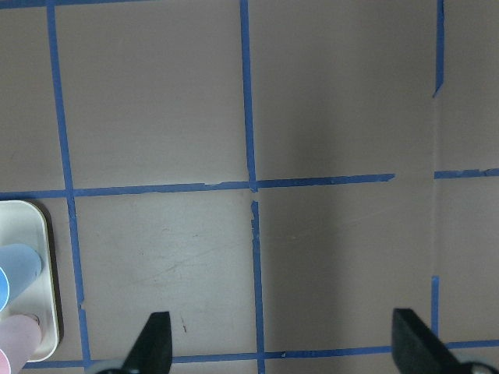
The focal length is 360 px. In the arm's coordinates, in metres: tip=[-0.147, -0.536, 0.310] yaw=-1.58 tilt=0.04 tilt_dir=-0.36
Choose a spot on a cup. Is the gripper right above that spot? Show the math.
Cup: pixel (19, 260)
Spot straight below the gripper: (259, 214)
Offset right in the image ≈ -0.292 m
Offset up in the image ≈ -0.043 m
Image right, in the arm's axes = (cos(yaw), sin(yaw)) = (cos(-1.58), sin(-1.58)) = (-0.009, -1.000)
Image up, in the arm's axes = (-sin(yaw), cos(yaw)) = (1.000, -0.009)
Move = offset right * image right + offset up * image up = -0.292 * (-0.009, -1.000) + (-0.043) * (1.000, -0.009) = (-0.040, 0.292) m
Goal = tip + move = (-0.147, -0.536) + (-0.040, 0.292) = (-0.187, -0.244) m
Length of the move = sqrt((-0.040)^2 + 0.292^2) = 0.295 m
Lined up (within 0.02 m)? 0.295 >= 0.02, so no
